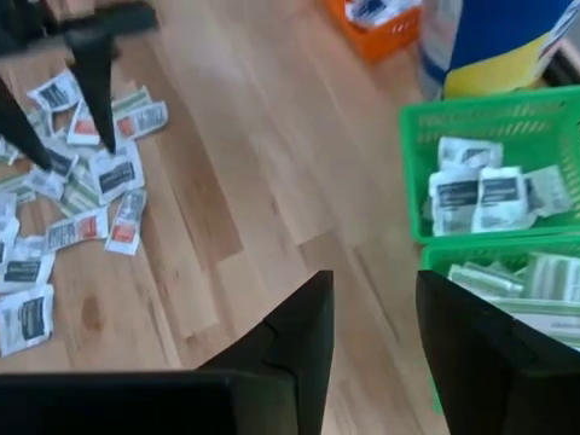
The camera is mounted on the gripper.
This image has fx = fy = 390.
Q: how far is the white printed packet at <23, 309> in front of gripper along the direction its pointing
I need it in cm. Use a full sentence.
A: Counting only the direction the gripper points, the white printed packet at <23, 309> is ahead of the jaw tips by 20.6 centimeters.
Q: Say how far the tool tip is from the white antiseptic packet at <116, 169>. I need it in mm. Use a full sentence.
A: Measured from the fingertips, the white antiseptic packet at <116, 169> is 370 millimeters away.
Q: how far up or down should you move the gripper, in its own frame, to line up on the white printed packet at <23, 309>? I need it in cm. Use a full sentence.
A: The up/down move of the end effector in its own frame that lines it up with the white printed packet at <23, 309> is 15.0 centimeters down.
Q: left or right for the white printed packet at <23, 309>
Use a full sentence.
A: For alignment with the white printed packet at <23, 309>, the direction of travel is left.
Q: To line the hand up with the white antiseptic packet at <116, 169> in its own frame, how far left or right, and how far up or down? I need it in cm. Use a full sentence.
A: The alignment correction needed for the white antiseptic packet at <116, 169> in the gripper's own frame is 23.7 centimeters to the left and 3.7 centimeters down.
